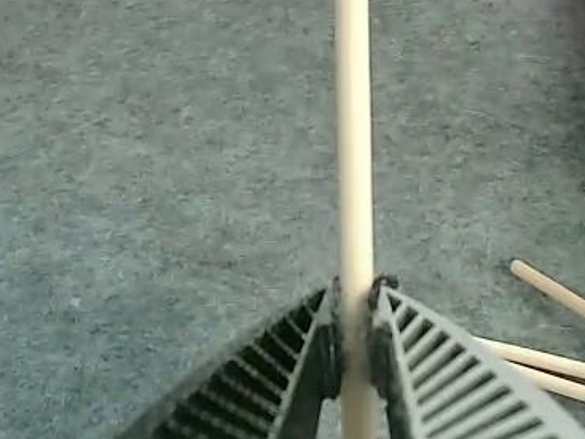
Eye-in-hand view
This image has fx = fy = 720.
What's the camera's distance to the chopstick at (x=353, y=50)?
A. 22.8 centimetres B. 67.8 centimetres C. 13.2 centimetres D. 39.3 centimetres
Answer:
C.
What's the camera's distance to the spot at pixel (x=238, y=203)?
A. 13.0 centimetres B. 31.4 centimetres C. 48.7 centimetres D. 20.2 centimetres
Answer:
B.
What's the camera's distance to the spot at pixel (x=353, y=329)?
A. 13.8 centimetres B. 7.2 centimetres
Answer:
A.
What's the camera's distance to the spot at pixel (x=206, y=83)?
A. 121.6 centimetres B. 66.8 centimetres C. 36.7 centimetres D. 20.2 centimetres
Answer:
C.
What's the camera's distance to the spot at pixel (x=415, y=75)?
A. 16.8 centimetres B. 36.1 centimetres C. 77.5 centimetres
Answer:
B.
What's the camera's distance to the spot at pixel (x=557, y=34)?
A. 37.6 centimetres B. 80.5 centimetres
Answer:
A.
